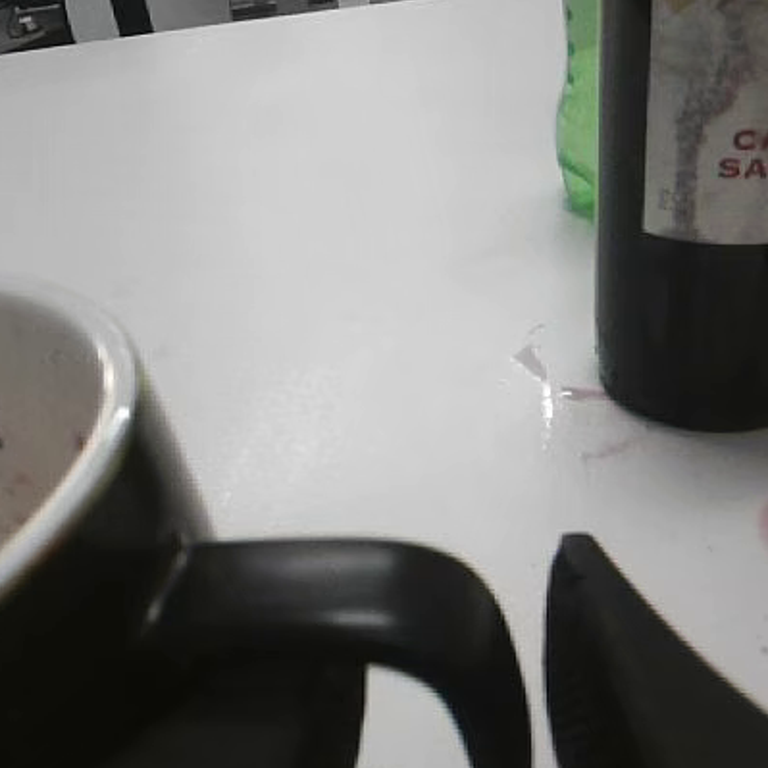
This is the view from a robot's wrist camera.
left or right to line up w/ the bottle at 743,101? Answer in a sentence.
To line up with the bottle at 743,101, the gripper must shift right.
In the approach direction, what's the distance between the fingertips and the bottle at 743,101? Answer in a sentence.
For the fingertips to be even with the bottle at 743,101, the arm must advance 8 cm.
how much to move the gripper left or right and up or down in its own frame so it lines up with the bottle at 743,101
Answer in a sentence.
The in-plane displacement from the gripper axis to the bottle at 743,101 amounts to 5 cm to the right and 5 cm up.
